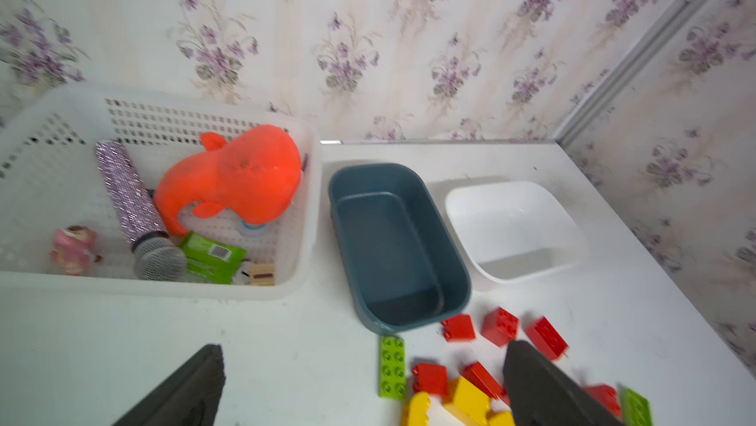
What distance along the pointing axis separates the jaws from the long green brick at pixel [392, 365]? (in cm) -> Approx. 17.3 cm.
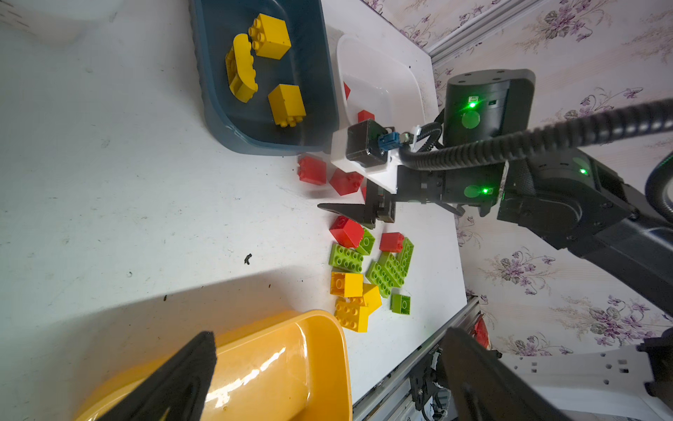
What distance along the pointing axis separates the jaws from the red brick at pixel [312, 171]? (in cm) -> Approx. 26.9 cm.
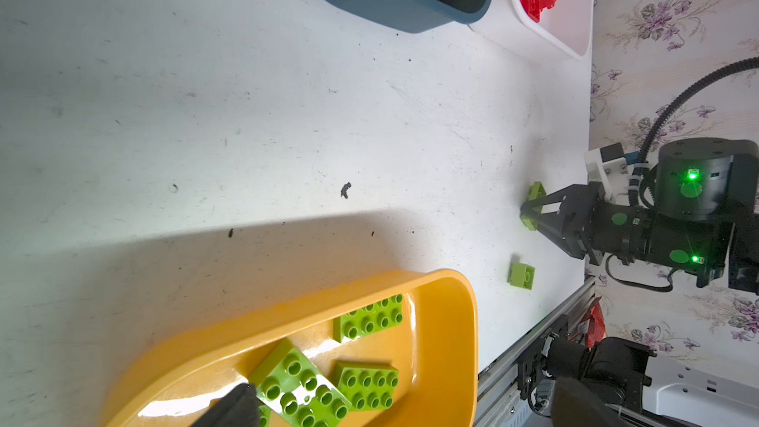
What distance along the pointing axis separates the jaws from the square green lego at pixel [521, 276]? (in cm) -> Approx. 28.6 cm.
